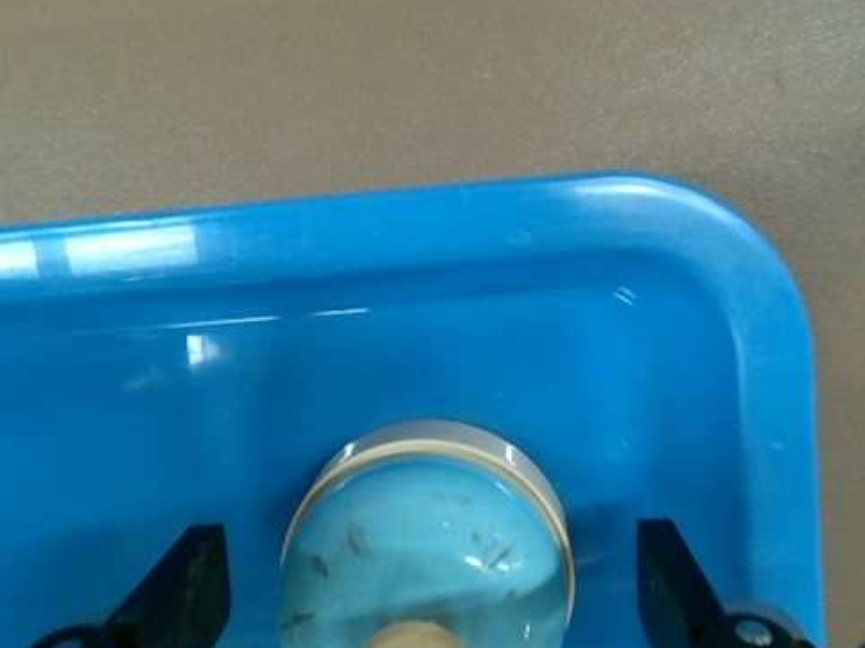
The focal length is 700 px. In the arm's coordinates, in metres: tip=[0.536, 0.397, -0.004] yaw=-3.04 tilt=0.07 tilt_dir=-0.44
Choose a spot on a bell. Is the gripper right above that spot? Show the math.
Bell: at (426, 562)
Going straight down, the gripper lands at: (432, 533)
Gap right in the picture: about 0.003 m
Gap up in the picture: about 0.012 m (measured parallel to the ground, though from here the point appears below the landing spot)
Picture right, in the arm's axes = (cos(yaw), sin(yaw)) = (cos(-3.04), sin(-3.04)) = (-0.995, -0.101)
Picture up, in the arm's axes = (-sin(yaw), cos(yaw)) = (0.101, -0.995)
Move = gap right * picture right + gap up * picture up = 0.003 * (-0.995, -0.101) + 0.012 * (0.101, -0.995) = (-0.002, -0.012) m
New position = tip + move = (0.536, 0.397) + (-0.002, -0.012) = (0.534, 0.385) m
Length of the move = sqrt((-0.002)^2 + (-0.012)^2) = 0.012 m
Lined up (within 0.02 m)? 0.012 < 0.02, so yes
